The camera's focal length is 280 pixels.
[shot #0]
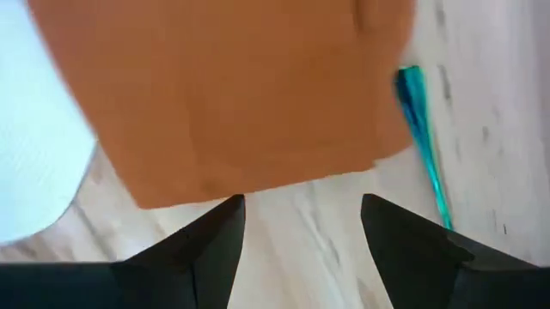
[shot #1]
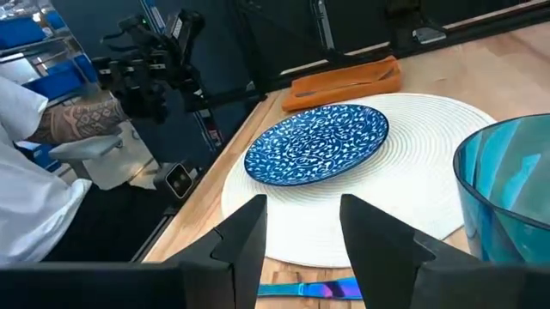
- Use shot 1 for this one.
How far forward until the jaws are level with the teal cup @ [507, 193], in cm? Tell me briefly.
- About 5.1 cm, forward only.
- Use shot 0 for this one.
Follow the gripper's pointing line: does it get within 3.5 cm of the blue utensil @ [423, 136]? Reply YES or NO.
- NO
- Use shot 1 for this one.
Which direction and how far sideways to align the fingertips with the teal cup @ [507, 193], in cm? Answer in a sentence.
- That's 12.8 cm right.
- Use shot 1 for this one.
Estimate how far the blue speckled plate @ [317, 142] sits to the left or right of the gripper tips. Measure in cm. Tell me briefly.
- Close to 5.0 cm right.
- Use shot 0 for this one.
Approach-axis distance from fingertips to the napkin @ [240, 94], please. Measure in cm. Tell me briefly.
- 8.9 cm from the fingertips.
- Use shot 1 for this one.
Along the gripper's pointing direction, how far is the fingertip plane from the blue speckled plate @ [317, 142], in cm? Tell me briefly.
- 30.0 cm more.
